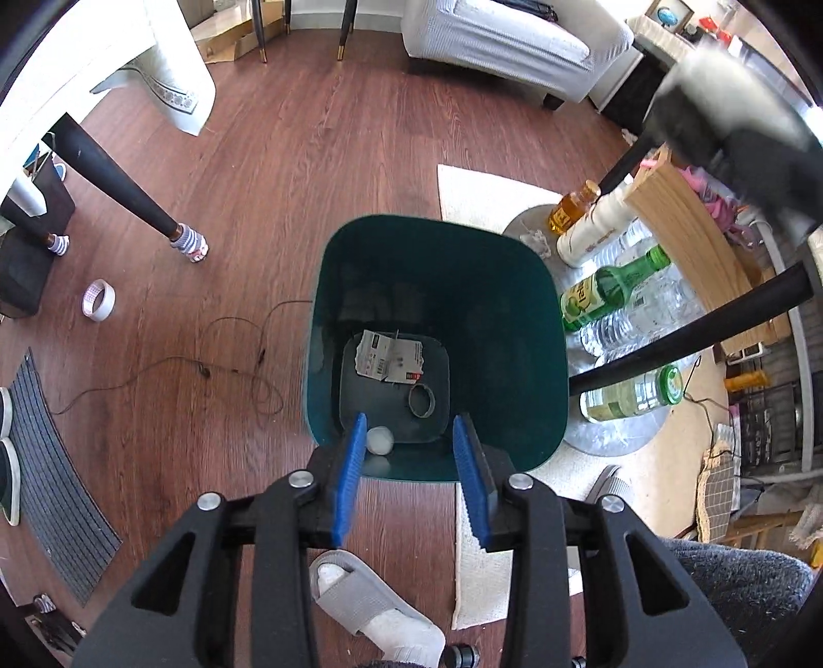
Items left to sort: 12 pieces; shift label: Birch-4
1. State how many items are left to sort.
12 pieces
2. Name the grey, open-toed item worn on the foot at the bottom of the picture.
A slipper
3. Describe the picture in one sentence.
A gripper with two blue-tipped fingers is held over an open bin containing a few small bits of rubbish, in a room with a wood-look floor, furniture and a group of bottles.
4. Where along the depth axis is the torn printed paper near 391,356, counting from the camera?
It's 515mm away.
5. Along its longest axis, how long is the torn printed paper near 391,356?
around 110mm
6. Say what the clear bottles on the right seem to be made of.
Clear plastic or glass
